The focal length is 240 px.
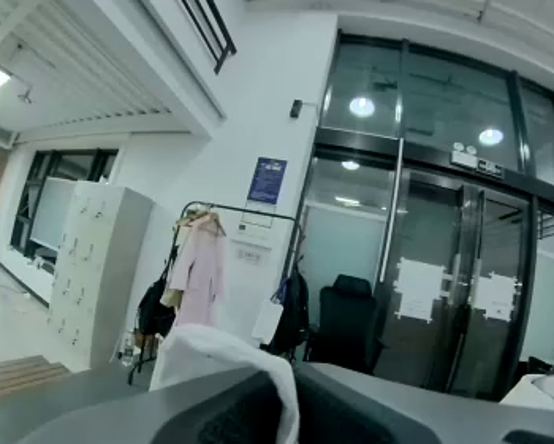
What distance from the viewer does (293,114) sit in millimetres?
2371

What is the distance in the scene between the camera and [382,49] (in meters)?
2.951

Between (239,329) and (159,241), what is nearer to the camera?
(239,329)

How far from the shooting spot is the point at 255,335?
145.6cm

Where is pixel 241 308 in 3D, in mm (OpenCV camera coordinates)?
(-333, 791, 2106)

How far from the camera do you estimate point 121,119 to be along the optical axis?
9.564 feet

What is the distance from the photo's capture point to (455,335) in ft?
6.167

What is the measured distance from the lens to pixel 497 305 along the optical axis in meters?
1.847

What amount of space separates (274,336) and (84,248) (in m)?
2.127

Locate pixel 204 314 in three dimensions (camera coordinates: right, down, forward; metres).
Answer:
(-0.608, 0.766, 1.871)

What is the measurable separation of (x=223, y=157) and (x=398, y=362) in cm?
274.6

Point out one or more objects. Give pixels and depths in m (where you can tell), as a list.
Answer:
- pink garment (197,281): 1.711 m
- blue sign (268,179): 2.304 m
- glass doors (464,241)
- clothes rack (239,210): 2.165 m
- white sheets (418,290): 2.094 m

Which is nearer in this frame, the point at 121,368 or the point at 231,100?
the point at 121,368

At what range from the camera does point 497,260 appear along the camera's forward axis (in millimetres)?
1952

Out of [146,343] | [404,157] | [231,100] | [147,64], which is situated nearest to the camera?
[147,64]

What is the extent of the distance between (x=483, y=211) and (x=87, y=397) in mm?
3870

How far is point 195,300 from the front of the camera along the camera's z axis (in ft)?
5.666

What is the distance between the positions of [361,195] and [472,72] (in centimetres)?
269.6
